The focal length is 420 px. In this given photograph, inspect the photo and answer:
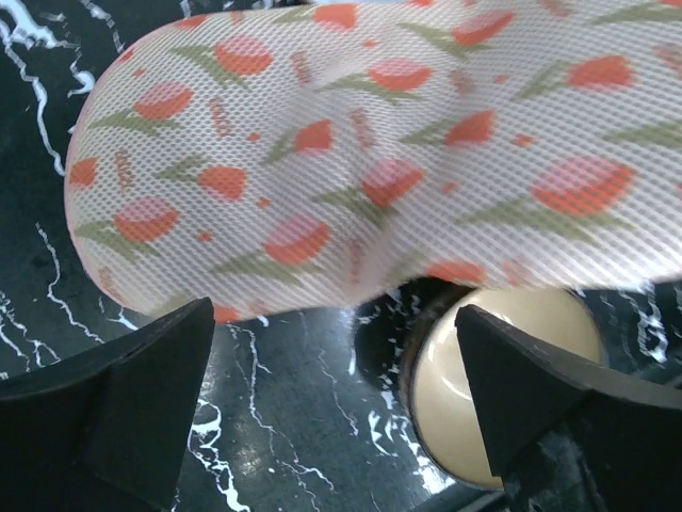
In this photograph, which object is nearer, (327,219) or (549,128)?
(549,128)

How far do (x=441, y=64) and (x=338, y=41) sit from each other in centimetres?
5.4

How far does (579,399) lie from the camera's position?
3.02 inches

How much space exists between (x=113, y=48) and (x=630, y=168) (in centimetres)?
26.4

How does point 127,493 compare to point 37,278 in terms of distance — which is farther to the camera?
point 37,278

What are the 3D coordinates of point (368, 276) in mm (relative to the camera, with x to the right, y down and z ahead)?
(11, 7, 175)

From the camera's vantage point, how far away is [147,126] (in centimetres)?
20.1

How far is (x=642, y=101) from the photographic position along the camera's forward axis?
13.9 centimetres

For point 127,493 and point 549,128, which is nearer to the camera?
point 127,493

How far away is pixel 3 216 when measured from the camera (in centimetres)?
23.3

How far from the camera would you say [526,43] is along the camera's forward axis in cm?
17.3

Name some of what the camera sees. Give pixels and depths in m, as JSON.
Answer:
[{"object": "bag", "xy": [373, 160], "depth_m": 0.175}]

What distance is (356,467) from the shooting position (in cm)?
29.4

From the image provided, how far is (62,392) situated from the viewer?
0.071 meters

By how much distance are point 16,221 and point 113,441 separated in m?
0.211

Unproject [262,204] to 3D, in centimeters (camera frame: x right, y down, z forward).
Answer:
(-3.6, -2.5, 18.8)

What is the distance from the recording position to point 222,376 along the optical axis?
0.268 m

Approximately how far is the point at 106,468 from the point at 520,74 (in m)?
0.187
